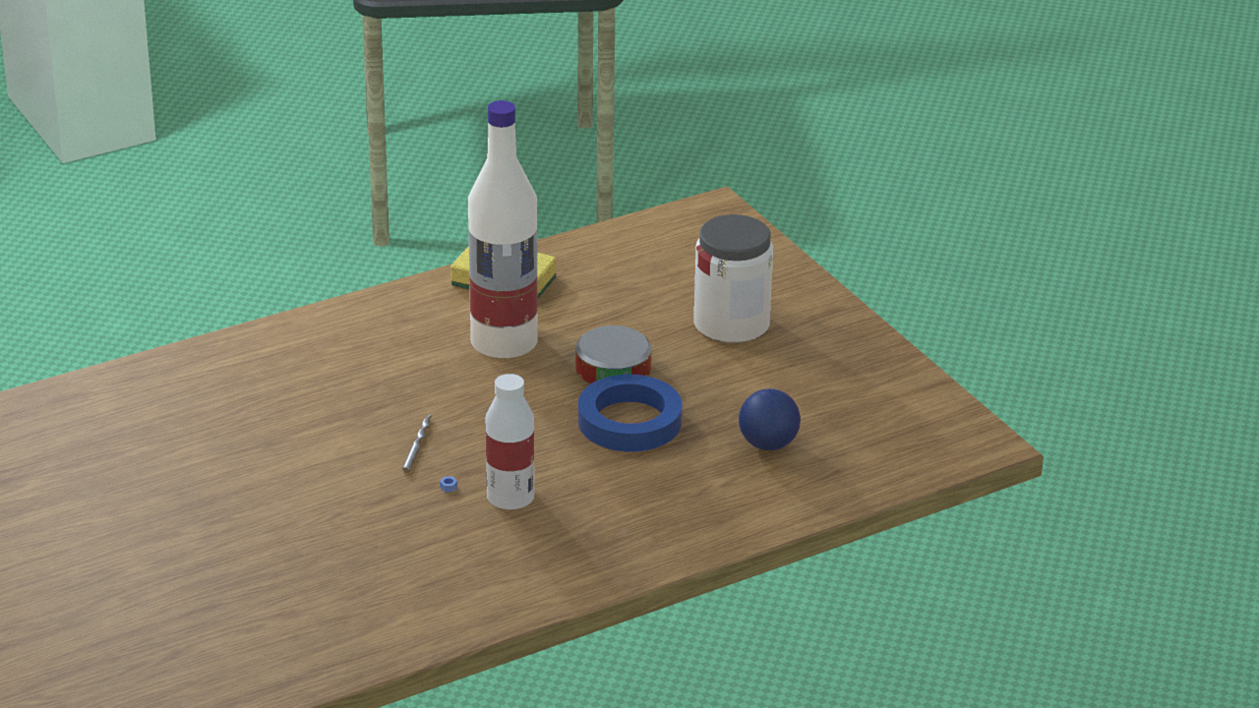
[INFO] camera depth of the jar at [733, 278]: 328 centimetres
[INFO] camera depth of the can at [612, 353]: 325 centimetres
[INFO] viewer distance to the ball at [769, 419]: 312 centimetres
[INFO] measured depth of the point at [641, 88]: 543 centimetres
[INFO] depth at the point at [630, 279]: 345 centimetres
